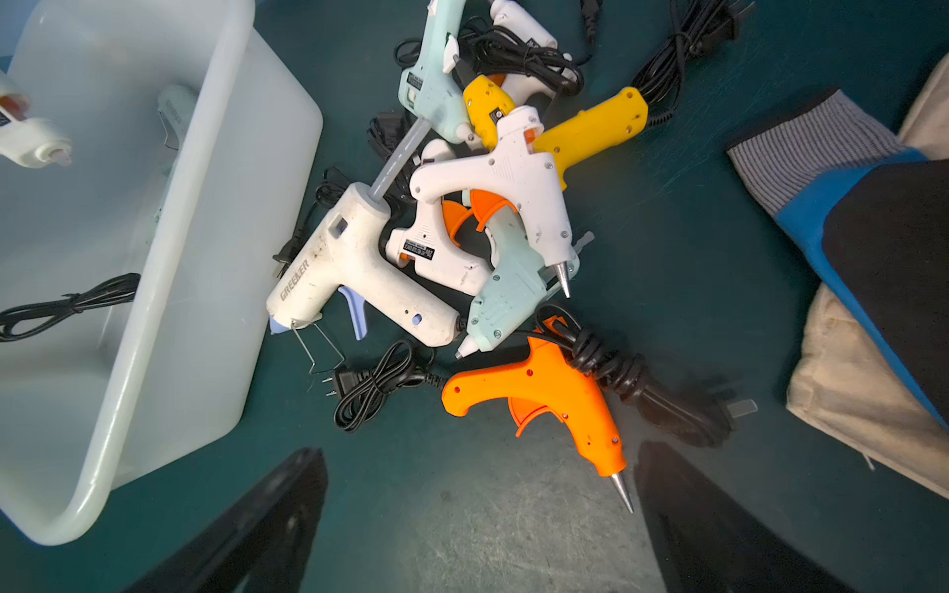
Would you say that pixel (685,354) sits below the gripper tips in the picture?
No.

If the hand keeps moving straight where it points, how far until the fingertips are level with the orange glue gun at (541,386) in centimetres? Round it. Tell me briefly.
12 cm.

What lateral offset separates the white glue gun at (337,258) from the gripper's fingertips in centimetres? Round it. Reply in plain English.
For the white glue gun at (337,258): 12 cm to the left.

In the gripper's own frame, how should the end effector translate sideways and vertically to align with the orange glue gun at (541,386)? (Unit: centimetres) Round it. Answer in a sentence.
To line the gripper up with the orange glue gun at (541,386) in its own frame, it should move 5 cm to the right and 8 cm down.

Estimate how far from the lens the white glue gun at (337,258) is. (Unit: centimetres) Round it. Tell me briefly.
Around 28 cm.

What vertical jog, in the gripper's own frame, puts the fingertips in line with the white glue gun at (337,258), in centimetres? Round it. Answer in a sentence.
The up/down offset of the white glue gun at (337,258) from the tool axis, in gripper coordinates, is 2 cm down.

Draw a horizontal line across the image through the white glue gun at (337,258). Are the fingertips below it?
Yes.

